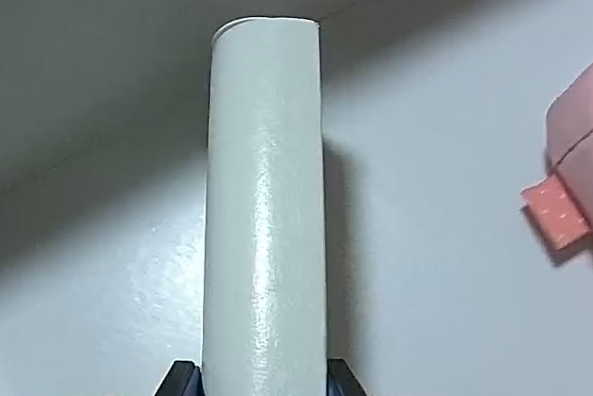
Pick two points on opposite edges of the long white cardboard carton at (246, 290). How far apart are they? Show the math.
True size ≈ 2.7 cm
Edge pixels: (204, 290), (326, 290)
Size in the image = 326 − 204 = 122 px
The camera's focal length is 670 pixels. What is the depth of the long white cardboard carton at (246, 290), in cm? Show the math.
Depth = focal length × true size / size in the image = 670 × 2.7 / 122 = 14.8 cm
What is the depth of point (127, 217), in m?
0.224
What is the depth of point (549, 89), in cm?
22.0
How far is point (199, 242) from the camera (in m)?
0.218
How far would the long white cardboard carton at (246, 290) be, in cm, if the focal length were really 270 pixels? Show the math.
Depth = focal length × true size / size in the image = 270 × 2.7 / 122 = 6.0 cm
